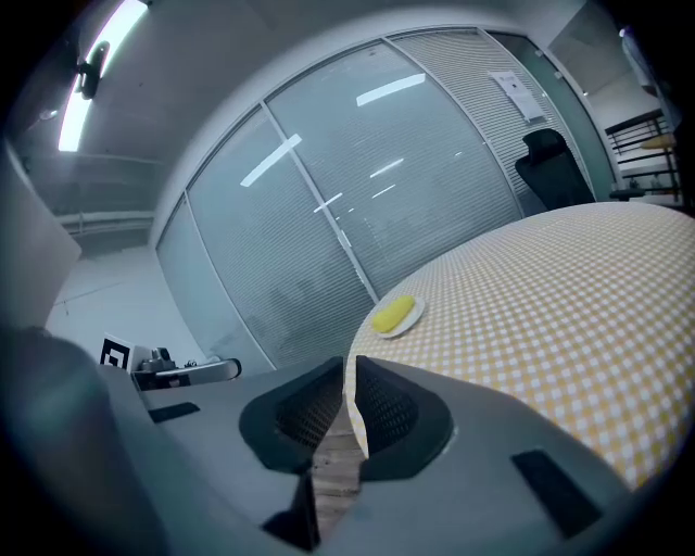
range to the corn - 397 mm
point (212, 168) distance from lens - 994 mm
